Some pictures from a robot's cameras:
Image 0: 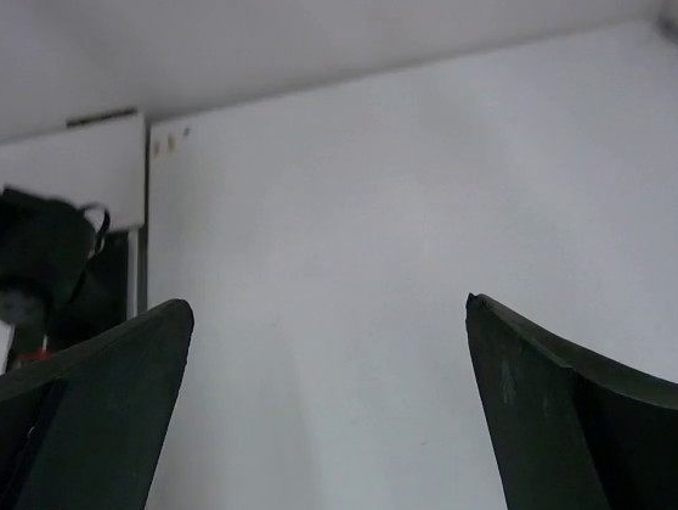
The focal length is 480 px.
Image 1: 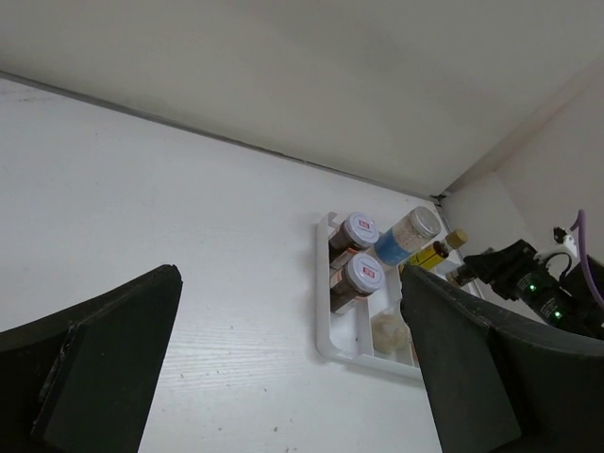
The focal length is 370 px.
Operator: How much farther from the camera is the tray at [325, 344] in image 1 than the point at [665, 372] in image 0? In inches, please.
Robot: 6.0 inches
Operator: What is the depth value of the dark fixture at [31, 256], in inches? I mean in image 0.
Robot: approximately 13.2 inches
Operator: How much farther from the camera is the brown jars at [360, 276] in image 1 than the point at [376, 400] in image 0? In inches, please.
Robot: 5.6 inches
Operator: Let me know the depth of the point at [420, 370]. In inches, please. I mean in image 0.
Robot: approximately 15.7 inches
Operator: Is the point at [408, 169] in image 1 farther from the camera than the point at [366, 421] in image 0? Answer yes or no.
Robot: yes
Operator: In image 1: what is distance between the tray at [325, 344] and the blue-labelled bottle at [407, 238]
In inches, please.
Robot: approximately 8.8 inches
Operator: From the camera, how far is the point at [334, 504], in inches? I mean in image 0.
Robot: approximately 13.7 inches
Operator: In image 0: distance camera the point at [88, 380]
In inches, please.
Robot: approximately 3.6 inches
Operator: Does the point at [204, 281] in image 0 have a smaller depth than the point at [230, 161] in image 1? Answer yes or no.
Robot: yes
